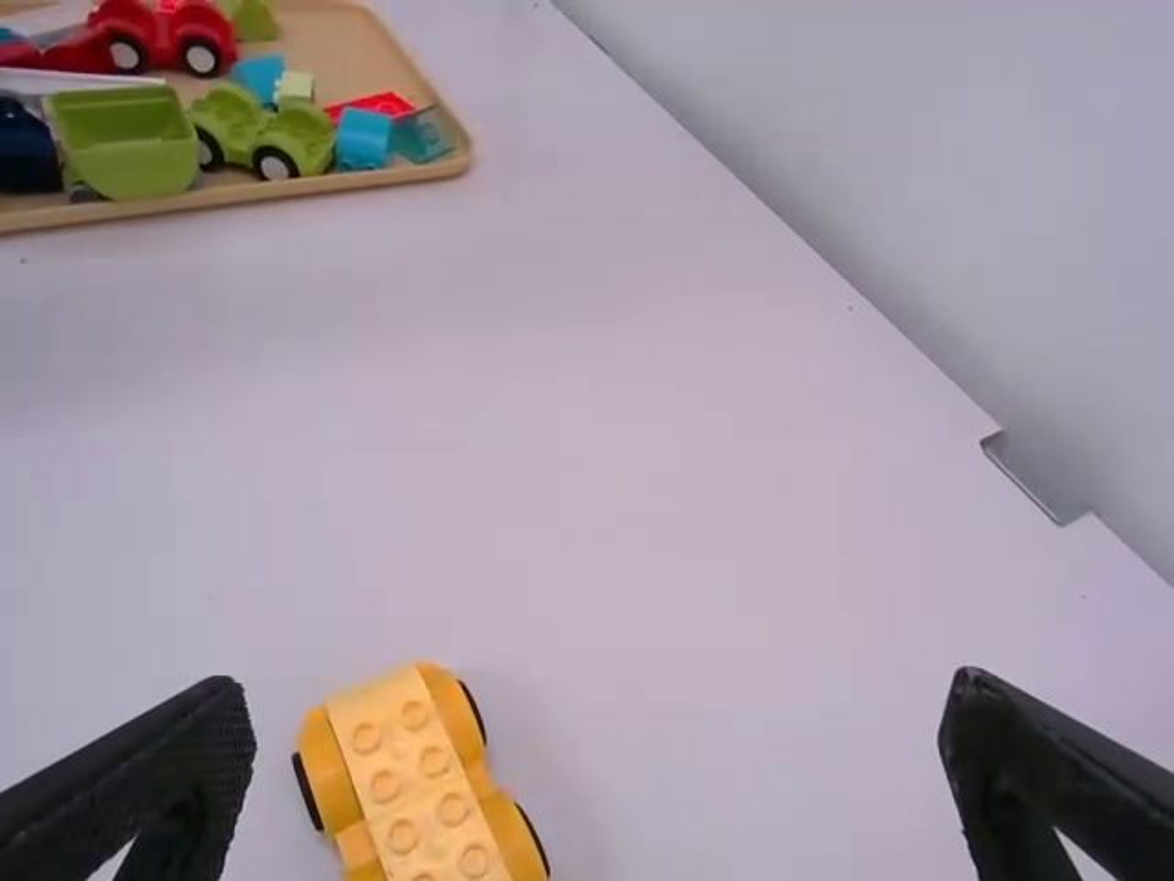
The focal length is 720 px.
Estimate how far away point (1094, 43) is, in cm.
37.0
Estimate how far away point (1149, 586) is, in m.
0.384
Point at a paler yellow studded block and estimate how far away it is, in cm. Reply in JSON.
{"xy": [389, 762], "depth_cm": 22.3}
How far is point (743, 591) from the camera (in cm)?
33.3
